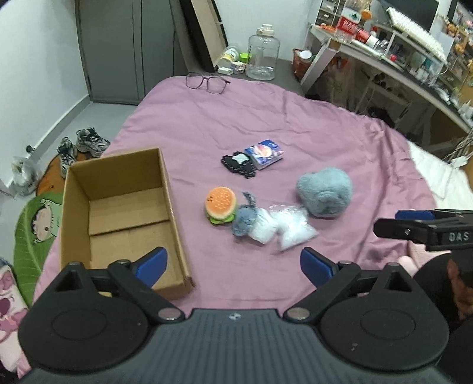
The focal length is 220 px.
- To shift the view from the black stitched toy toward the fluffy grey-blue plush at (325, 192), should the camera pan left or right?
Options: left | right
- right
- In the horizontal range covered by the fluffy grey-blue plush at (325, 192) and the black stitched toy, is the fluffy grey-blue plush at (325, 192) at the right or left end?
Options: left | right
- right
